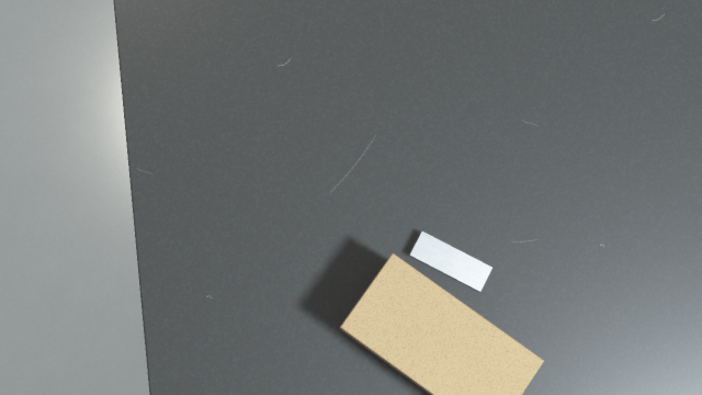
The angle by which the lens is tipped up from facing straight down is 10°.
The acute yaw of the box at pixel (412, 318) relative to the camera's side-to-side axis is 36°.
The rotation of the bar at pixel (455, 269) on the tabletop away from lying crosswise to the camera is 28°.
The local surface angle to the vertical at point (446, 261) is 90°.
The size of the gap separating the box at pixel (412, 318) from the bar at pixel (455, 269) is 1.4 cm.
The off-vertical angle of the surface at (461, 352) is 90°.
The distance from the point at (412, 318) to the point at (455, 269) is 8.3 cm.
